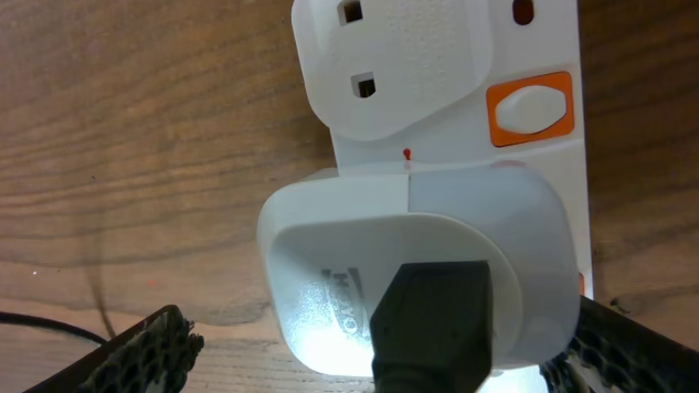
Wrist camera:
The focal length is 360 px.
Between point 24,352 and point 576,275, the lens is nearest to point 576,275.
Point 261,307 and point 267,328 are 0.4 in apart.
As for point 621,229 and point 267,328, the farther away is point 267,328.
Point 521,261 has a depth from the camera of 2.5 in.
